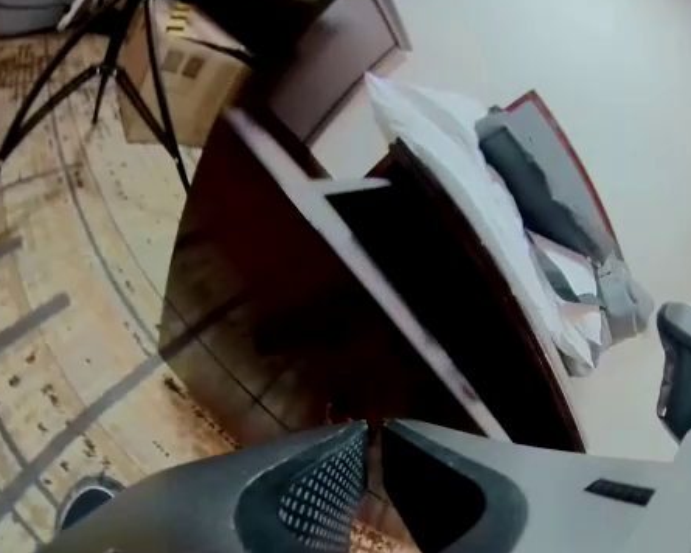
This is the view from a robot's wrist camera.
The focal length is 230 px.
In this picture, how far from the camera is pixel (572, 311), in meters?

The range from the camera to pixel (572, 311) is 0.384 meters.

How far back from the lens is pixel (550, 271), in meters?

In this image, the depth of pixel (550, 271) is roughly 0.400 meters.

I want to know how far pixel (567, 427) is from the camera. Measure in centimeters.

Relative to the camera, pixel (567, 427) sits at a depth of 33.5 centimeters.

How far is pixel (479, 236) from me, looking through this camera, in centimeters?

Pixel (479, 236) is at a depth of 31.0 centimeters.

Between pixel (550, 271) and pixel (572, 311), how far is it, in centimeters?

Straight-line distance, pixel (572, 311) to pixel (550, 271): 11.0 centimeters.

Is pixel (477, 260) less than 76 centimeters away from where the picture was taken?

Yes

